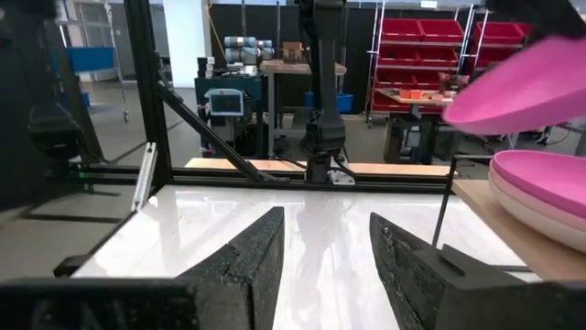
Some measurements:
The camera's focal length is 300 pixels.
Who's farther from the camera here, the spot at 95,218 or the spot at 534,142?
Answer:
the spot at 534,142
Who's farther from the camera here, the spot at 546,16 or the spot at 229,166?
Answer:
the spot at 229,166
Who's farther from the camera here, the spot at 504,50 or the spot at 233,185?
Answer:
the spot at 504,50
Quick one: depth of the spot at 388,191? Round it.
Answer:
around 0.65 meters
